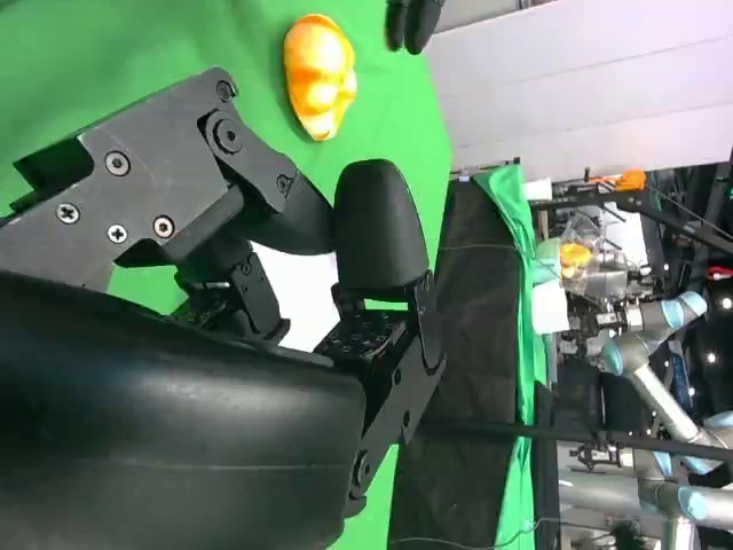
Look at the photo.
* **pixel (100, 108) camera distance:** 24.5 centimetres
